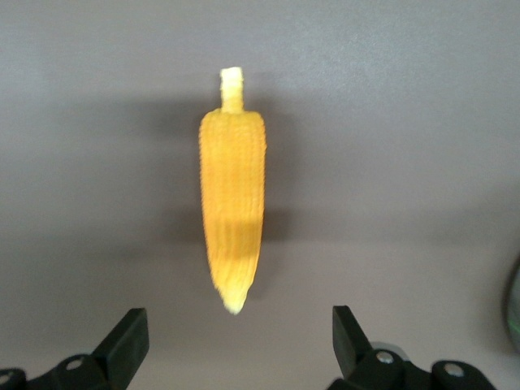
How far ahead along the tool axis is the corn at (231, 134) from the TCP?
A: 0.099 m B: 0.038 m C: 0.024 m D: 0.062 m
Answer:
D: 0.062 m
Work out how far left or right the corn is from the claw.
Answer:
0.009 m to the left
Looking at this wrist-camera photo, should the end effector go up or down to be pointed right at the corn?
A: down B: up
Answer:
B: up
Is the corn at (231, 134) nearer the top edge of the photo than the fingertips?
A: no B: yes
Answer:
B: yes
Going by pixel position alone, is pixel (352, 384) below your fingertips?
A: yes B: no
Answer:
A: yes
